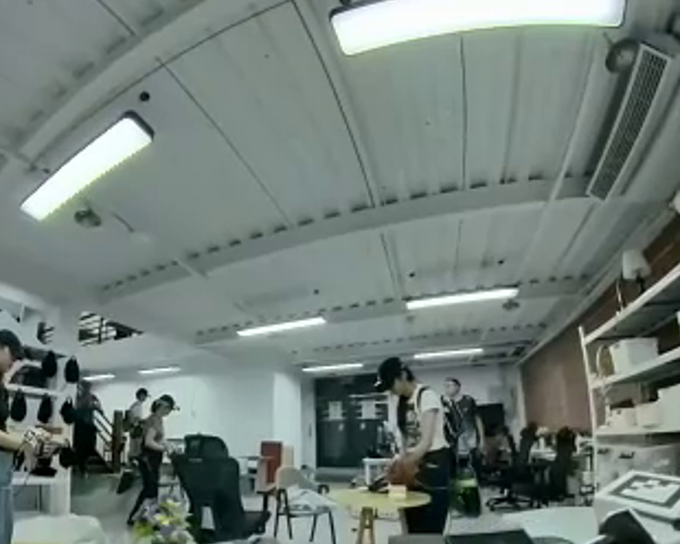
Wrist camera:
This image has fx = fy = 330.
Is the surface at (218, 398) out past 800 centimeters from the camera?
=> no
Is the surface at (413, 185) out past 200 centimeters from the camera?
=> yes
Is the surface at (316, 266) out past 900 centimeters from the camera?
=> no
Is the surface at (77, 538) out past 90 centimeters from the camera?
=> yes
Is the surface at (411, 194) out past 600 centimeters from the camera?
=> no
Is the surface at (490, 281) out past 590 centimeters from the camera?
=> no
